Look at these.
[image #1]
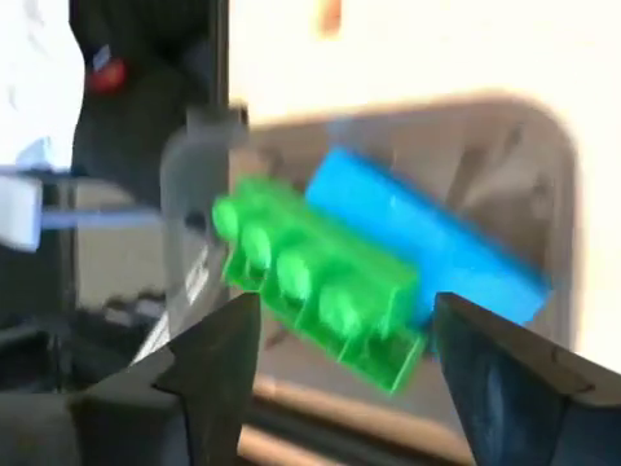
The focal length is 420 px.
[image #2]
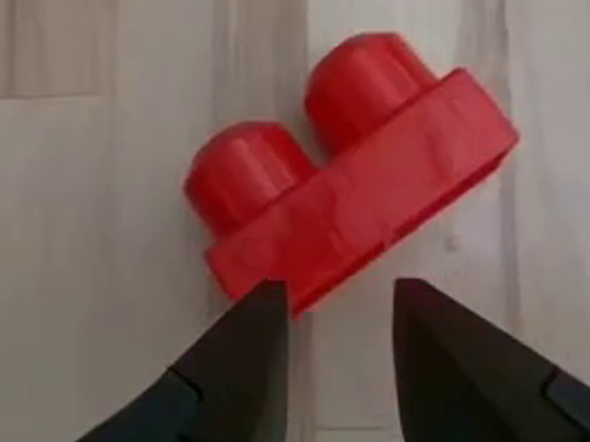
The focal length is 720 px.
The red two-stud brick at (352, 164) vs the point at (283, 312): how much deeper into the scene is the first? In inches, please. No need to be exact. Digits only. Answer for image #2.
2
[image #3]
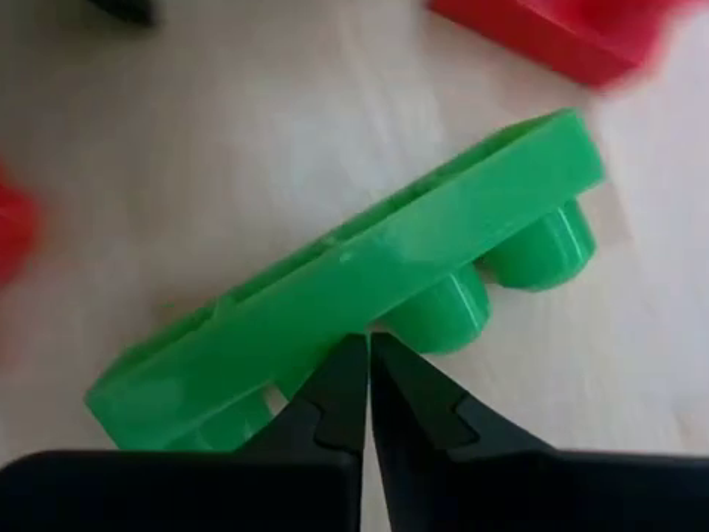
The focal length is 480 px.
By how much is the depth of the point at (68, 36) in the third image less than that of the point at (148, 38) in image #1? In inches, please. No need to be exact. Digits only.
21
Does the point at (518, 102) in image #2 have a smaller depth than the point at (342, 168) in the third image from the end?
yes
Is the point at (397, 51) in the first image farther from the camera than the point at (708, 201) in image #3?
yes
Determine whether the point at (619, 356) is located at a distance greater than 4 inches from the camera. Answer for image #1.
yes
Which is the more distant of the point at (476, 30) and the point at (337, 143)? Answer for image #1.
point at (337, 143)
